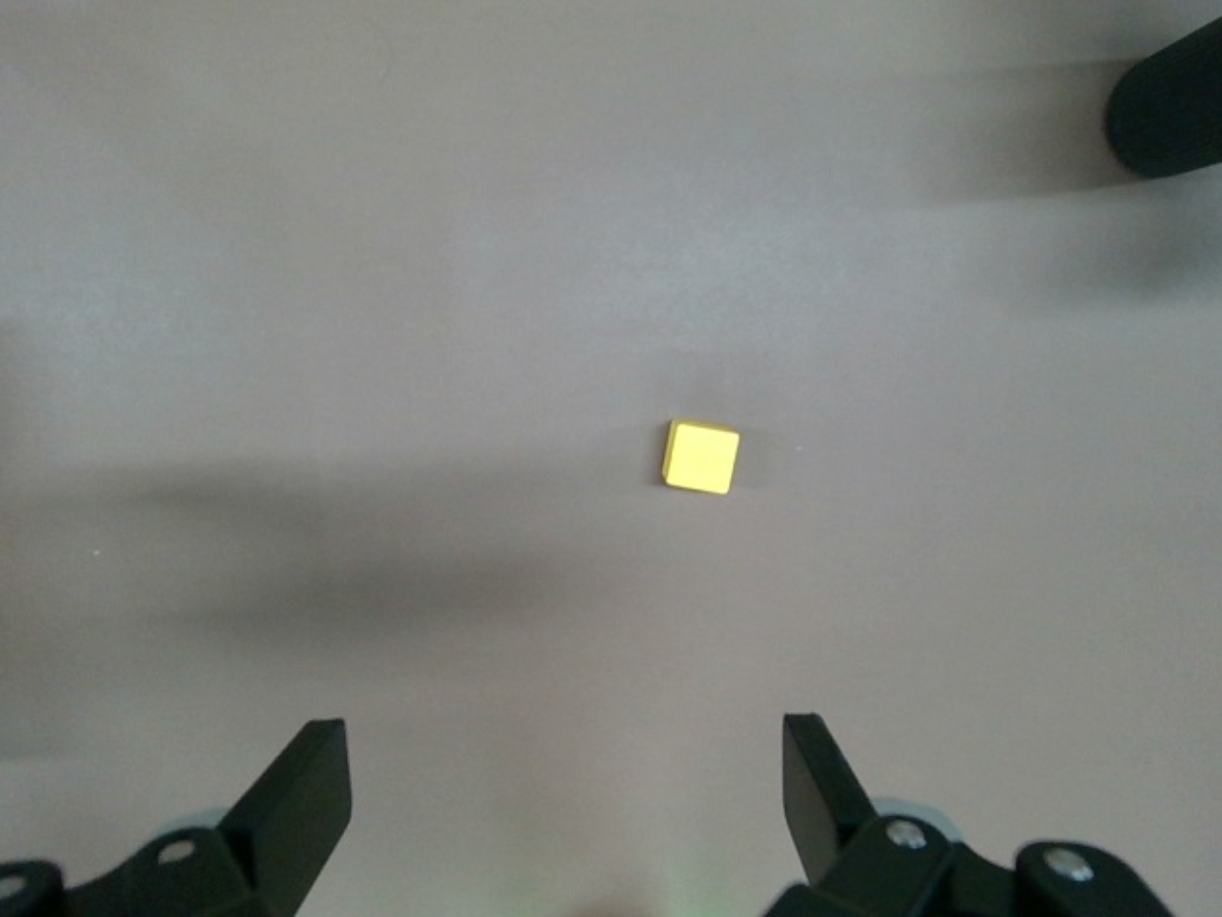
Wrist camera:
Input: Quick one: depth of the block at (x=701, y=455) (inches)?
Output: about 23.3 inches
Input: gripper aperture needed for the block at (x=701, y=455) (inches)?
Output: about 2.3 inches
